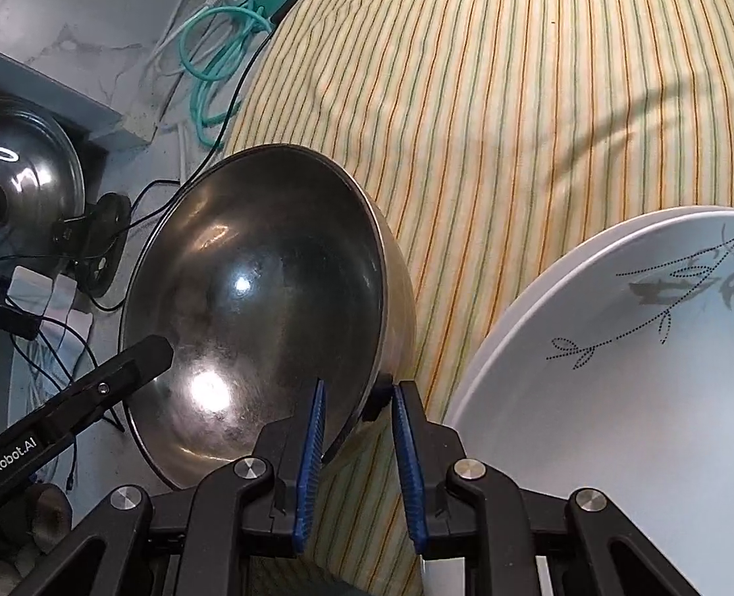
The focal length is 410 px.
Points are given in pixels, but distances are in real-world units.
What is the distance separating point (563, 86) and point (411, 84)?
0.086 meters

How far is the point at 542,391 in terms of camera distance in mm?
118

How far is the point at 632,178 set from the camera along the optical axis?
0.471 ft

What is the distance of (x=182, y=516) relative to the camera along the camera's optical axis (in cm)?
6.9

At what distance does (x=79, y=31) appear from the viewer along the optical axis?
1.003ft

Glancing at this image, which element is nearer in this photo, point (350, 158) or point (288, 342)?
point (288, 342)

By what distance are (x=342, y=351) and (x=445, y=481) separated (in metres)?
0.084

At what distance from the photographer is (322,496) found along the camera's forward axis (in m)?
0.191

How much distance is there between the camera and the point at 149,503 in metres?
0.068

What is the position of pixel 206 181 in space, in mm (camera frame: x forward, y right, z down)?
(172, -74, -54)

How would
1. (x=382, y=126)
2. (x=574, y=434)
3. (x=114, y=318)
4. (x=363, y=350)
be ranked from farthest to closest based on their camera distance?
(x=114, y=318) → (x=382, y=126) → (x=363, y=350) → (x=574, y=434)

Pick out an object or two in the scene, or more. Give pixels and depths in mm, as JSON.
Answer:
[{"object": "cloth", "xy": [548, 102], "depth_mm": 166}]

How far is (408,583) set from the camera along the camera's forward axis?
0.159 m

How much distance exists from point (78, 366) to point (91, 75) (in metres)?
0.354

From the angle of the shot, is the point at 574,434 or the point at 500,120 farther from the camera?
the point at 500,120

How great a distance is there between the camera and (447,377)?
6.76 inches

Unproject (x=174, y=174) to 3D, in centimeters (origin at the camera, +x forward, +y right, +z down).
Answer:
(37.5, -20.0, -12.8)

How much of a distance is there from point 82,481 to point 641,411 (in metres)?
0.556
